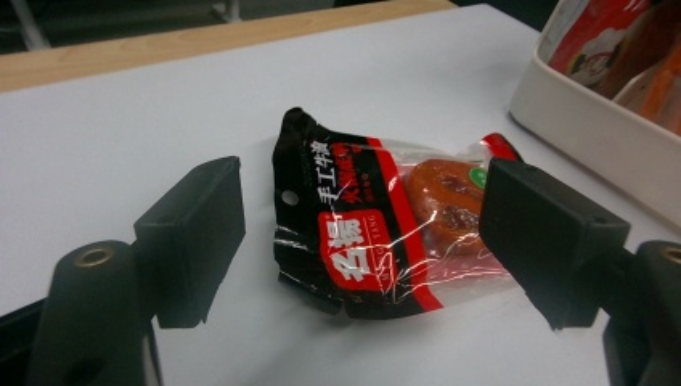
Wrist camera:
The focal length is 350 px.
[request] If I'm looking through this camera, how far away is the spot at <346, 367>? In inches, please. Return JSON.
[reply] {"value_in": 5.3}
[request] Would you say the snack packet at <378, 221> or the spot at <516, 176> is farther from the camera? Return JSON.
[reply] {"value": "snack packet at <378, 221>"}
[request] Is the spot at <436, 225> nearer than 16 in to the camera or not? Return JSON.
[reply] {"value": true}
